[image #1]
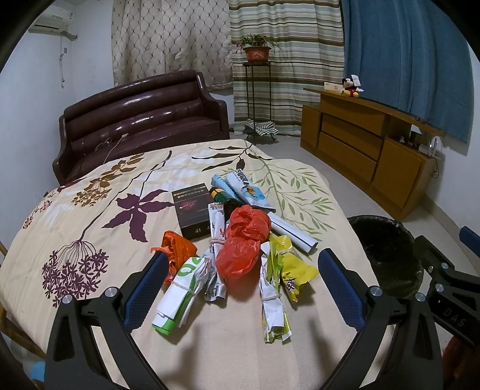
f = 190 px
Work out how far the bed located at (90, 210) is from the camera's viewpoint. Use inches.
Roughly 10.9in.
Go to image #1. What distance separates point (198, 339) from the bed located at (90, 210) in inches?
Roughly 12.8in.
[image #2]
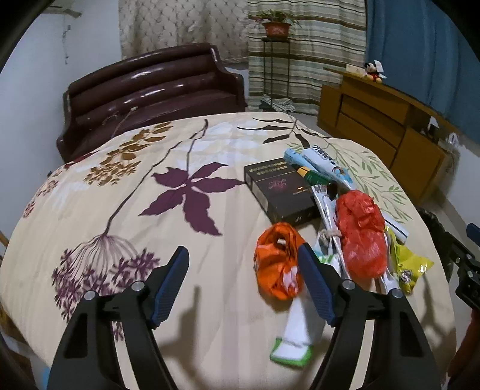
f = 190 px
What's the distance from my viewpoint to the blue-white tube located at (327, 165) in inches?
Roughly 8.3in.
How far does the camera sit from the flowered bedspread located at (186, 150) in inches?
Roughly 11.5in.
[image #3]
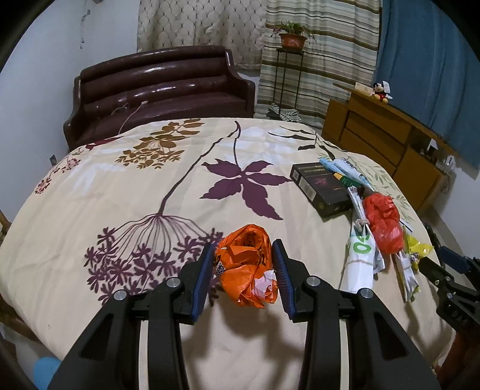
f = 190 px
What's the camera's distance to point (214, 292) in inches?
Roughly 5.6in.
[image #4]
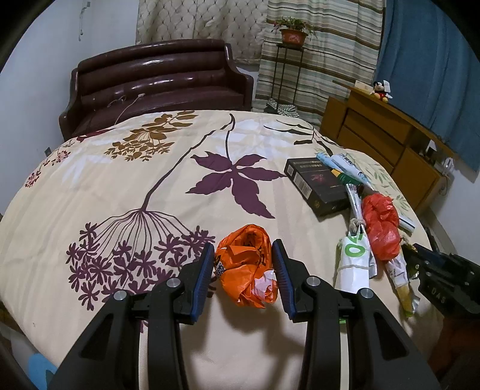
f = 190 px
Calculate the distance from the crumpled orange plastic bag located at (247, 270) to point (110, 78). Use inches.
Roughly 86.6in.
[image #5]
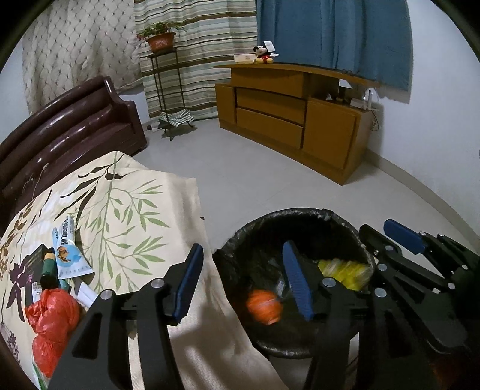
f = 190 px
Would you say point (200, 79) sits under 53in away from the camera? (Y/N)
N.
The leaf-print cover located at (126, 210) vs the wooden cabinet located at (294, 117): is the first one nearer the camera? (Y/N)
Y.
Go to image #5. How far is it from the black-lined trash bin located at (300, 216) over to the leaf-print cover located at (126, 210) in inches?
Roughly 10.8in.
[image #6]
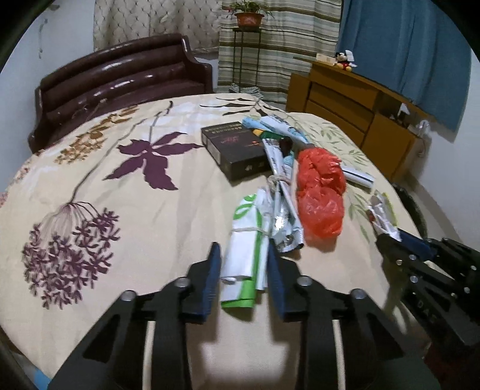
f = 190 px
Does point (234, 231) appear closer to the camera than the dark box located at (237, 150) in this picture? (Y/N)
Y.
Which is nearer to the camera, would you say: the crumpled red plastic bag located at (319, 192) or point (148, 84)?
The crumpled red plastic bag located at (319, 192).
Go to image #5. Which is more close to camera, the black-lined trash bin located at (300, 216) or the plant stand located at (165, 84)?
The black-lined trash bin.
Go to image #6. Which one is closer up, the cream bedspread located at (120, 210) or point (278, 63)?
The cream bedspread located at (120, 210).
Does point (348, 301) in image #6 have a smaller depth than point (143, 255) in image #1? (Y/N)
Y.
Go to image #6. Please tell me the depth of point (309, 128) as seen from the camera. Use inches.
Roughly 11.3in.
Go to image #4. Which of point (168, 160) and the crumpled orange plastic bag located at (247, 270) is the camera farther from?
Point (168, 160).
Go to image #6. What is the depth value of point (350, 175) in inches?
Roughly 7.5in.
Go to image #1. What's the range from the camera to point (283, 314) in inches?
Roughly 5.2in.
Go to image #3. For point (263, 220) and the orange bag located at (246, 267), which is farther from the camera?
Point (263, 220).
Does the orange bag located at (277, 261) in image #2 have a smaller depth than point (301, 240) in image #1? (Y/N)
Y.
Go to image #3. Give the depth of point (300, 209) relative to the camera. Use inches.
Roughly 8.8in.
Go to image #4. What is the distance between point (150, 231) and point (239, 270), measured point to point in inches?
Roughly 4.1in.
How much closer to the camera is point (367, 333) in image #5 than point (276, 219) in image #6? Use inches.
3.6in.
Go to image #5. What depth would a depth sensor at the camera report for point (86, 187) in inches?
Roughly 10.4in.
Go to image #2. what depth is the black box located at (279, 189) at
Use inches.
Roughly 7.3in.
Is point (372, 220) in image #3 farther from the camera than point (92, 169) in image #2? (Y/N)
N.
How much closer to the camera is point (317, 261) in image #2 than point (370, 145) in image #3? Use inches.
44.4in.
